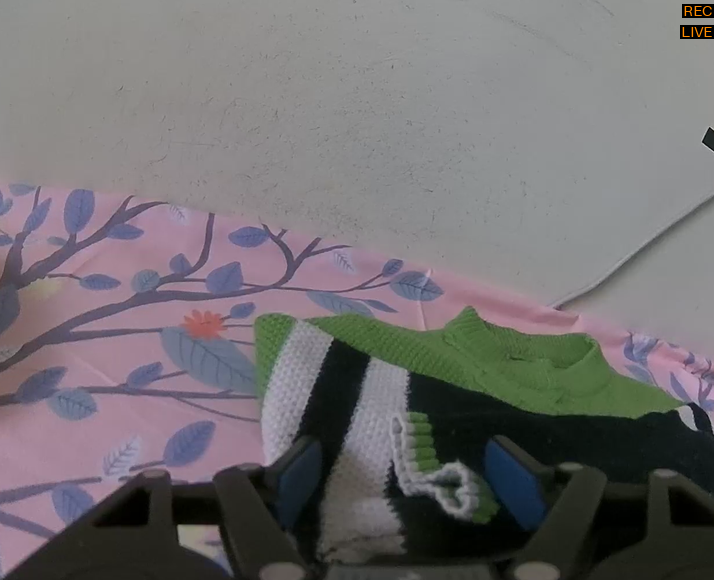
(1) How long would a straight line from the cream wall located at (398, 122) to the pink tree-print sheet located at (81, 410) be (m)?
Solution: about 0.260 metres
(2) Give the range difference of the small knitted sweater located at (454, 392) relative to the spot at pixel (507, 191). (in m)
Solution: about -0.110 metres
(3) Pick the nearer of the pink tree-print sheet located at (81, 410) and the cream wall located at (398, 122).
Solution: the pink tree-print sheet
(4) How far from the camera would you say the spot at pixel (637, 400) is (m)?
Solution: about 0.283 metres
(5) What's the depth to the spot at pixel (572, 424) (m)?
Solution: about 0.203 metres
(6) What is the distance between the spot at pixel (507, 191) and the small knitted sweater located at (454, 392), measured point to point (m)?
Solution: about 0.183 metres
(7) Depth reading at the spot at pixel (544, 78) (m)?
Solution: about 0.270 metres
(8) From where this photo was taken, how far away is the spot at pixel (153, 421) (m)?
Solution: about 0.159 metres
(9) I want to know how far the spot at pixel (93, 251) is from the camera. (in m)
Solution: about 0.254 metres
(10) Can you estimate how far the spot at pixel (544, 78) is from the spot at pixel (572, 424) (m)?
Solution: about 0.243 metres
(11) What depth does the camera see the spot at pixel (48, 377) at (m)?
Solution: about 0.155 metres
